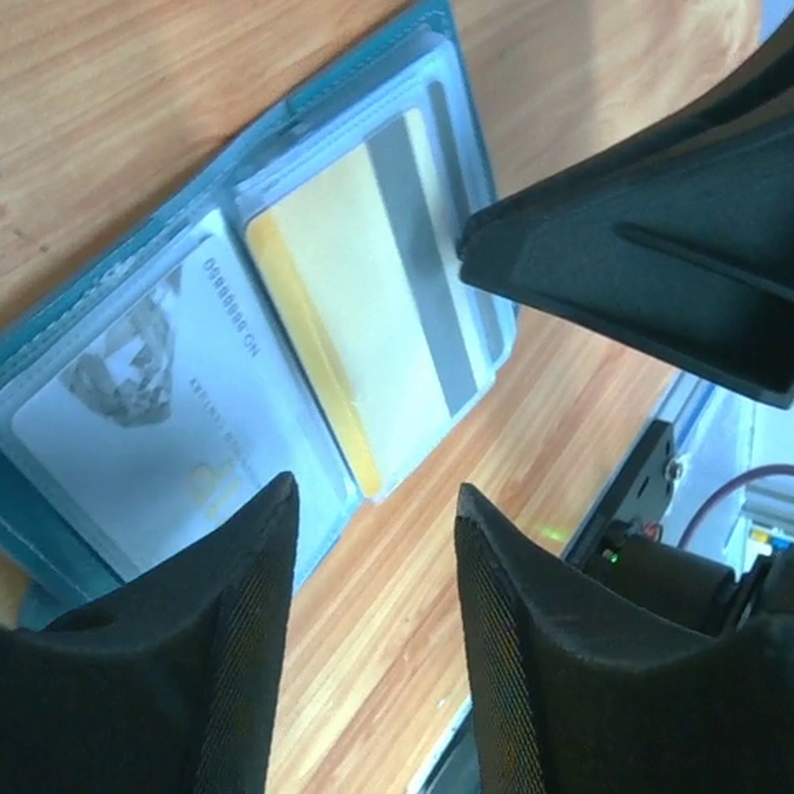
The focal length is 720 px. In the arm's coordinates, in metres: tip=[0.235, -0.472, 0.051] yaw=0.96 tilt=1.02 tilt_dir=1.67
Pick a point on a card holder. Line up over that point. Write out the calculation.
Card holder: pixel (270, 343)
Going straight down, the gripper lands at: (274, 457)
Error right in the picture ≈ -0.002 m
Error up in the picture ≈ 0.027 m
Picture right, in the arm's axes = (cos(yaw), sin(yaw)) = (cos(0.96), sin(0.96)) = (0.574, 0.819)
Picture up, in the arm's axes = (-sin(yaw), cos(yaw)) = (-0.819, 0.574)
Move = error right × picture right + error up × picture up = -0.002 × (0.574, 0.819) + 0.027 × (-0.819, 0.574) = (-0.023, 0.014) m
Target = tip + move = (0.235, -0.472) + (-0.023, 0.014) = (0.212, -0.458) m
Length of the move = √((-0.023)² + 0.014²) = 0.027 m
Lined up before moving (within 0.02 m)? 0.027 ≥ 0.02, so no
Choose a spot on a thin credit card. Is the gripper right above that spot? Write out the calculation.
Thin credit card: pixel (353, 239)
Going straight down, the gripper lands at: (274, 457)
Error right in the picture ≈ 0.018 m
Error up in the picture ≈ 0.049 m
Picture right, in the arm's axes = (cos(yaw), sin(yaw)) = (cos(0.96), sin(0.96)) = (0.574, 0.819)
Picture up, in the arm's axes = (-sin(yaw), cos(yaw)) = (-0.819, 0.574)
Move = error right × picture right + error up × picture up = 0.018 × (0.574, 0.819) + 0.049 × (-0.819, 0.574) = (-0.030, 0.043) m
Target = tip + move = (0.235, -0.472) + (-0.030, 0.043) = (0.205, -0.429) m
Length of the move = √((-0.030)² + 0.043²) = 0.052 m
Lined up (within 0.02 m)? 0.052 ≥ 0.02, so no
